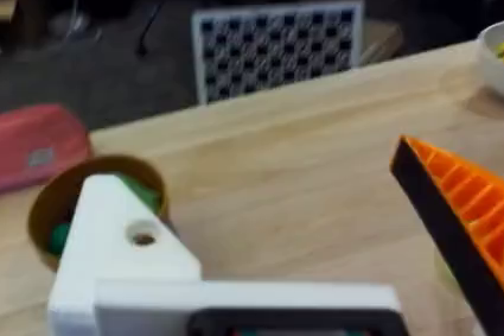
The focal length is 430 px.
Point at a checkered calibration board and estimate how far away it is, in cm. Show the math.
Pixel: (266, 46)
Edge pixels: (195, 57), (359, 42)
Size in the image = √((359 − 195)² + (57 − 42)²) = 165 px
Real size ≈ 62.2 cm
Distance from the camera = focal length × real size ÷ size in the image = 430 × 62.2 ÷ 165 = 162.1 cm
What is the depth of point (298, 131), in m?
0.624
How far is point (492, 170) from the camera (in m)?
0.522
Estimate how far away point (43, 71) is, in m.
2.806
